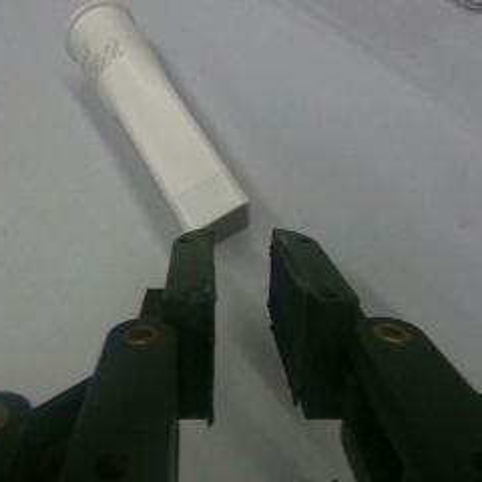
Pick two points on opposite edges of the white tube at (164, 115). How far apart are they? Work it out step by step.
Actual span: about 2.0 cm
Edge pixels: (129, 137), (184, 103)
Span in the image = sqrt((184 - 129)^2 + (137 - 103)^2) = 65 px
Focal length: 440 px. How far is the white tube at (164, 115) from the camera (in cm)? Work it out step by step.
Depth = focal length * actual span / span in the image = 440 * 2.0 / 65 = 13.5 cm
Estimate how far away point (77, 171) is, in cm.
15.3
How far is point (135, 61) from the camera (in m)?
0.139
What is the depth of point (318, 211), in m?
0.136
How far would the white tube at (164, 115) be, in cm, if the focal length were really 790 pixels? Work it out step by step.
Depth = focal length * actual span / span in the image = 790 * 2.0 / 65 = 24.3 cm
